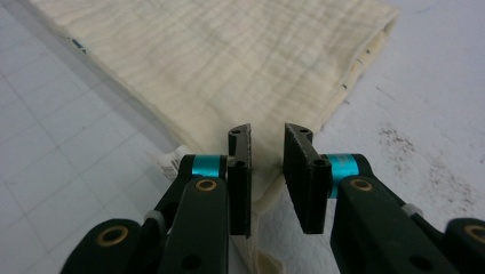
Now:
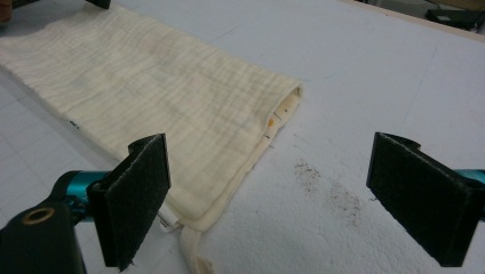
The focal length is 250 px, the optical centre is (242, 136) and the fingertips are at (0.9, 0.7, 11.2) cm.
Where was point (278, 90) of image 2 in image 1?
[368, 20]
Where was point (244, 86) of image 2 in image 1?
[314, 10]
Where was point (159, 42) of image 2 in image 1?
out of view
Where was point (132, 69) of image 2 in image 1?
out of view
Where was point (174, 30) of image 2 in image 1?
out of view
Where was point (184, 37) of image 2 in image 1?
out of view
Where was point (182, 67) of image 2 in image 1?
out of view
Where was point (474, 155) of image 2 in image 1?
out of view
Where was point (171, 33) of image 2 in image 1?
out of view
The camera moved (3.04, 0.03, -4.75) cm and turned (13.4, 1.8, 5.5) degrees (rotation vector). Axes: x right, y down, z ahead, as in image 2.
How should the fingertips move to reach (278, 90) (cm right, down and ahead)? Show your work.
Match in image 1: (368, 20)
Lens distortion: small
Without the rotation = (368, 20) rotated by (-13.4, -1.8, -5.5) degrees = (341, 76)
Parallax in x = 341 - 278 = 63 px
Pixels from centre = 341 - 242 = 99 px
Depth = (focal length × move right - pixels from centre × move ahead) / parallax = (250 × 3.04 - 99 × (-4.75)) / 63 = (760 - (-470.25)) / 63 = 1230.25 / 63 = 19.5 cm
Right of the camera = (x - centre x) × depth / focal length = (278 - 242) × 19.5 / 250 = 2.8 cm
Down from the camera = (y - centre y) × depth / focal length = (90 - 136) × 19.5 / 250 = -3.6 cm
Offset = (right, down, depth) - fingertips = (2.8, -3.6, 19.5) - (0.9, 0.7, 11.2) = (1.9, -4.3, 8.3) cm
Between the fingers? no
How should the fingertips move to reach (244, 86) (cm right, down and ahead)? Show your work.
Match in image 1: (314, 10)
Lens distortion: small
Without the rotation = (314, 10) rotated by (-13.4, -1.8, -5.5) degrees = (291, 72)
Parallax in x = 291 - 244 = 47 px
Pixels from centre = 291 - 242 = 49 px
Depth = (focal length × move right - pixels from centre × move ahead) / parallax = (250 × 3.04 - 49 × (-4.75)) / 47 = (760 - (-232.75)) / 47 = 992.75 / 47 = 21.1 cm
Right of the camera = (x - centre x) × depth / focal length = (244 - 242) × 21.1 / 250 = 0.2 cm
Down from the camera = (y - centre y) × depth / focal length = (86 - 136) × 21.1 / 250 = -4.2 cm
Offset = (right, down, depth) - fingertips = (0.2, -4.2, 21.1) - (0.9, 0.7, 11.2) = (-0.7, -4.9, 9.9) cm
Between the fingers? no
